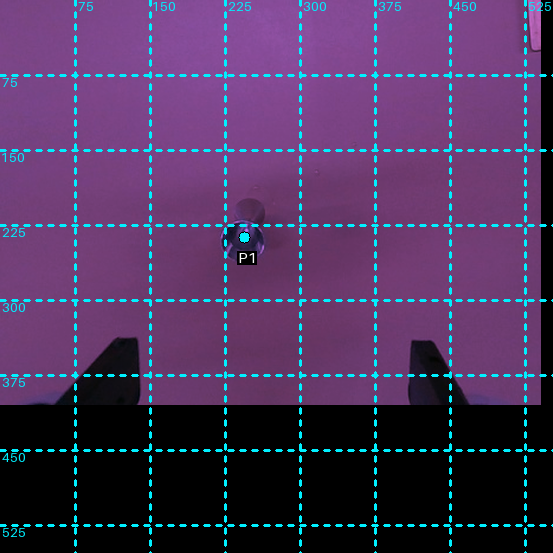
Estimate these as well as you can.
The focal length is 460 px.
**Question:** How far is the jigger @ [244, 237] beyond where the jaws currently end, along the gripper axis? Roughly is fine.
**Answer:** Roughly 35 centimeters

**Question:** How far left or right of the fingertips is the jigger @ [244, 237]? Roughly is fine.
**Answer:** Left: 6 centimeters

